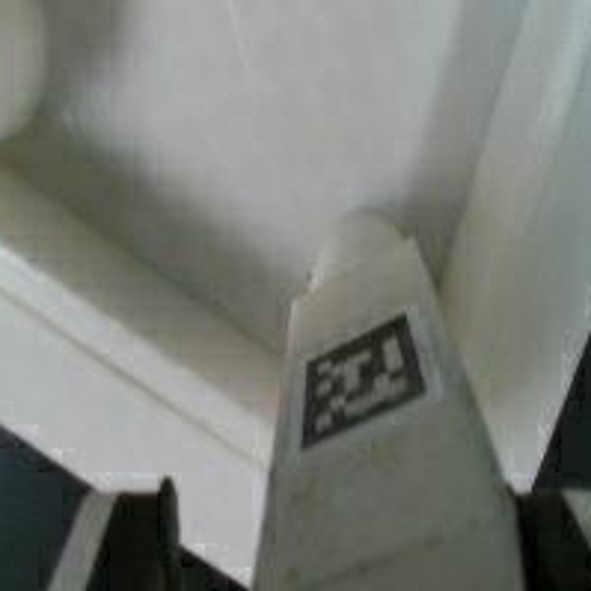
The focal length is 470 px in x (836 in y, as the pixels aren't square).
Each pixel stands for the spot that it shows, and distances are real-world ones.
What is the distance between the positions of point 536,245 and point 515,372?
1.8 cm

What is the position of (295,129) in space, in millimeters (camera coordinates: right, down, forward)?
(0, -26, 130)

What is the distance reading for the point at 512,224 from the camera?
108mm

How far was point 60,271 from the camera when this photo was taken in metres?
0.117

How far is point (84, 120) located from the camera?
133 millimetres

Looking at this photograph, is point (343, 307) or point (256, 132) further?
point (256, 132)

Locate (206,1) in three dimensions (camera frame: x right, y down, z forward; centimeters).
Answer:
(-2.4, -4.4, 12.5)

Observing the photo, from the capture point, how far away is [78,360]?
11.9cm

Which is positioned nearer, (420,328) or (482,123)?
(420,328)

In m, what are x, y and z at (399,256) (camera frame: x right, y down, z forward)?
(0.024, -0.005, 0.107)

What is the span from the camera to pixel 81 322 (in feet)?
0.384

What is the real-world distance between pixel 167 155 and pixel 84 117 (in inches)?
0.93

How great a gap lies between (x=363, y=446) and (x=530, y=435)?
0.220ft

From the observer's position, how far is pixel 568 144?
0.103m

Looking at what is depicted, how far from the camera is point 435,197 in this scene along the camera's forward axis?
5.18 inches

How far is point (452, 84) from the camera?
12.6cm

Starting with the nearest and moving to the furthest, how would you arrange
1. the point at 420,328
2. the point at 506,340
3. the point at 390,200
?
the point at 420,328, the point at 506,340, the point at 390,200

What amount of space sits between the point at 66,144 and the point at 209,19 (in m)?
0.046

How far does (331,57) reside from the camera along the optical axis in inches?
4.98

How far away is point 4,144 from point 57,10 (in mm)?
27

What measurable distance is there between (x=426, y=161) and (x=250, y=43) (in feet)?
0.170

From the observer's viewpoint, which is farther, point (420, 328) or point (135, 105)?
point (135, 105)

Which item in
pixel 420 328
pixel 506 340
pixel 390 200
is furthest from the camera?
pixel 390 200
